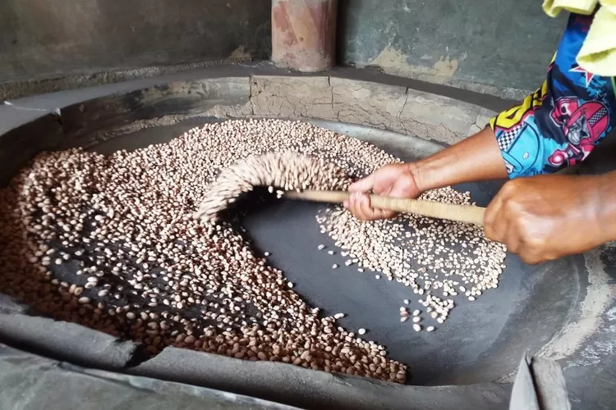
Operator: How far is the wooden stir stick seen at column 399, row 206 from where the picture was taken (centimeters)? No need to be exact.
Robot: 84 centimeters
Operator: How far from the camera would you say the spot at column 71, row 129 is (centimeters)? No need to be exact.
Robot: 118 centimeters
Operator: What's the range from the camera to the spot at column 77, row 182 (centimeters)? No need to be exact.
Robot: 103 centimeters
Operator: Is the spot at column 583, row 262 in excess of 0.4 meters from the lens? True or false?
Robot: true
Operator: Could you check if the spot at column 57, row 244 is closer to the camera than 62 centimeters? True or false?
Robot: false
